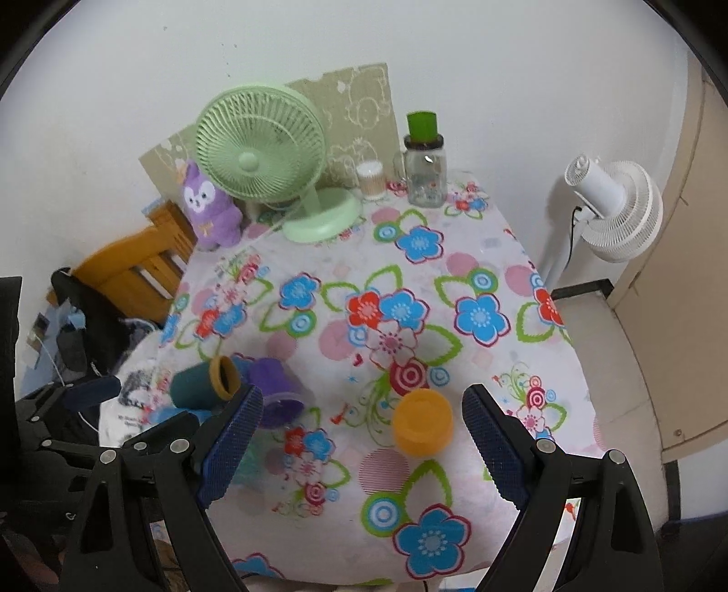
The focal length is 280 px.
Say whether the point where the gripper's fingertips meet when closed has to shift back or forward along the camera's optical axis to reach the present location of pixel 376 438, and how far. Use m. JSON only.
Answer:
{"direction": "forward", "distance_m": 0.184}

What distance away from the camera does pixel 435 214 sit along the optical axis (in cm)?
51.7

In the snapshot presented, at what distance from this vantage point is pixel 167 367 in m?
0.439

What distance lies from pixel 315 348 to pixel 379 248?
0.211 m

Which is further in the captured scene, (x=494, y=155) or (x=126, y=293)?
(x=126, y=293)

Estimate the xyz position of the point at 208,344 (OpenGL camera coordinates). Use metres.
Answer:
(-0.277, -0.058, -0.449)

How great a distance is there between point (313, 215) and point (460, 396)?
0.440 metres

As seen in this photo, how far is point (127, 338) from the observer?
0.823 metres

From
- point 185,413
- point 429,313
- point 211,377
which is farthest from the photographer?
point 429,313

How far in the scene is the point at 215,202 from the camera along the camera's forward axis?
520 millimetres

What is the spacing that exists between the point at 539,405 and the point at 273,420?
341 millimetres

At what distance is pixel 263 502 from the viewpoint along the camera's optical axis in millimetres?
285

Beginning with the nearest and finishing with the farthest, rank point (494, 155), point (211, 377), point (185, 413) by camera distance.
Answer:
point (185, 413)
point (211, 377)
point (494, 155)

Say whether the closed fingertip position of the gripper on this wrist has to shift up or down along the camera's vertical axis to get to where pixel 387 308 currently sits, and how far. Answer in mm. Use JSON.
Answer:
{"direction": "up", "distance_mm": 40}

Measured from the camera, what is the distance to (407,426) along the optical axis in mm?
240

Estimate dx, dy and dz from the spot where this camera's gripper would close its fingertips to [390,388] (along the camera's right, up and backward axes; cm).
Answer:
(3.5, -6.1, -21.7)

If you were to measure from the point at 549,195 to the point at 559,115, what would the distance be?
0.265 metres

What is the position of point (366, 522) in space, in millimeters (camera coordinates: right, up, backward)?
(5, -242, -255)

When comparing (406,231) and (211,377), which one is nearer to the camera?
(211,377)

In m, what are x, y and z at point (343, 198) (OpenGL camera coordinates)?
(-0.039, 0.243, -0.568)

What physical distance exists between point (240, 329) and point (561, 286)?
4.351ft

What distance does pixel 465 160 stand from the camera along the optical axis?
582mm

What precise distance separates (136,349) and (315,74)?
88.6 centimetres

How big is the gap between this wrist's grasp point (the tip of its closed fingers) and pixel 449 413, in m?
0.145

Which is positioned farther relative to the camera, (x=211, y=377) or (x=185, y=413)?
(x=211, y=377)

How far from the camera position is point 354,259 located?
48.8cm

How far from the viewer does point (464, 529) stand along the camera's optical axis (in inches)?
8.96
